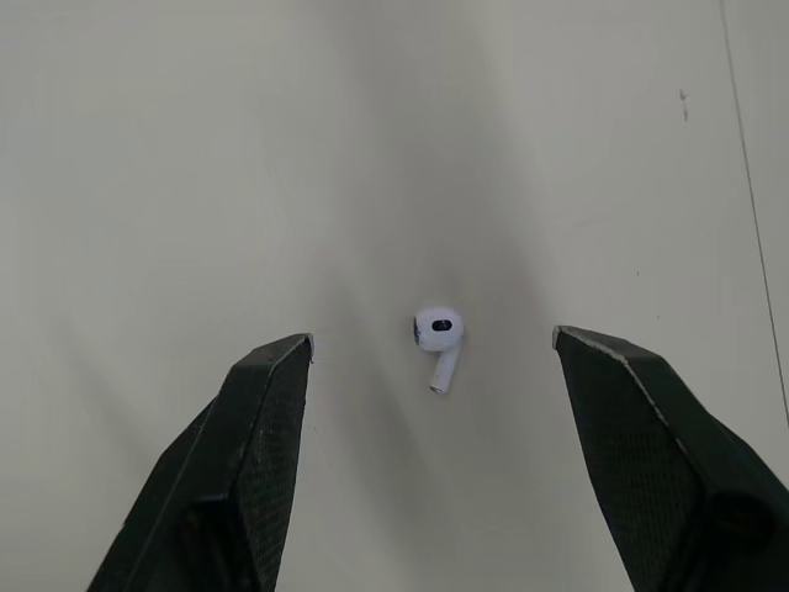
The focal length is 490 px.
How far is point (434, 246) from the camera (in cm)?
15.5
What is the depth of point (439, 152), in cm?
15.2
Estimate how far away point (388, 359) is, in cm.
15.6
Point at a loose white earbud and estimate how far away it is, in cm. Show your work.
Pixel: (438, 336)
Edge pixels: (438, 306), (438, 392)
Size in the image = 392 − 306 = 86 px
Physical size ≈ 2.9 cm
Distance = focal length × physical size ÷ size in the image = 490 × 2.9 ÷ 86 = 16.5 cm
